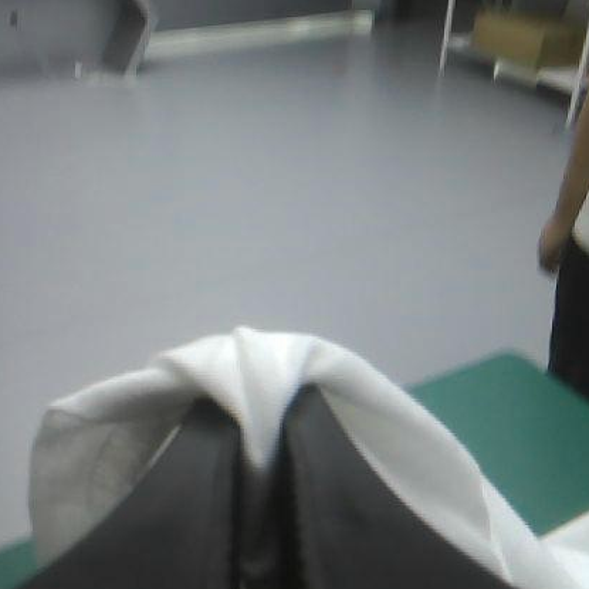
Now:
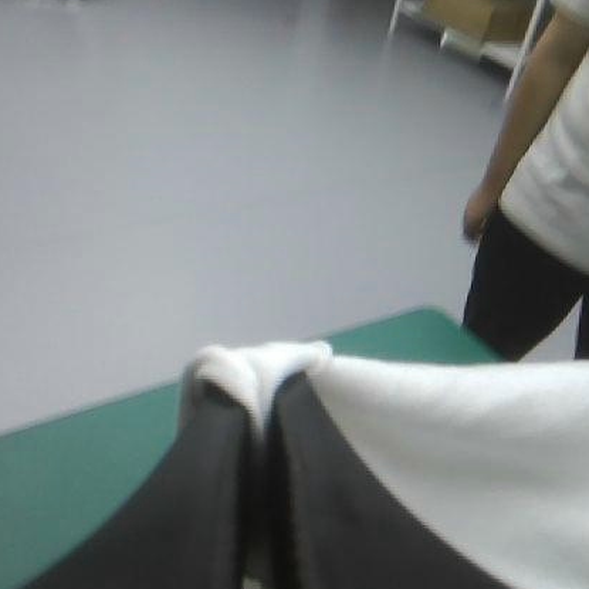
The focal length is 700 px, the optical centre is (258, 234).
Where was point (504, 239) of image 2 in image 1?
[582, 270]
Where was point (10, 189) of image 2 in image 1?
[83, 260]
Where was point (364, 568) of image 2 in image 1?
on the gripper
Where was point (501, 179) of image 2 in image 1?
[573, 209]
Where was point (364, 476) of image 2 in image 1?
on the gripper
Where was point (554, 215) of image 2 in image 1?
out of view
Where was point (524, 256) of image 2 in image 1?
out of view
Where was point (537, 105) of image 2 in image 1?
out of view
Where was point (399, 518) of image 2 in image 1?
on the gripper
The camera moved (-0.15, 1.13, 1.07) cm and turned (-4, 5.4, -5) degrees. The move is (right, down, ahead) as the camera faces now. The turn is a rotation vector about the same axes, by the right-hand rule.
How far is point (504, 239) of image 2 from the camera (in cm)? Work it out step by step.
In image 1: (582, 270)
Lens distortion: small
With the camera's turn undone = (582, 270) rotated by (4, -5.4, 5) degrees = (502, 245)
Disparity in y = 245 - 239 = 6 px, too small to triangulate
Estimated depth ≈ 126.6 cm
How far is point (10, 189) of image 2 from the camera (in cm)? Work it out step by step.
In image 1: (83, 260)
Lens distortion: small
With the camera's turn undone = (83, 260) rotated by (4, -5.4, 5) degrees = (11, 192)
Disparity in y = 192 - 189 = 3 px, too small to triangulate
Estimated depth ≈ 258.7 cm
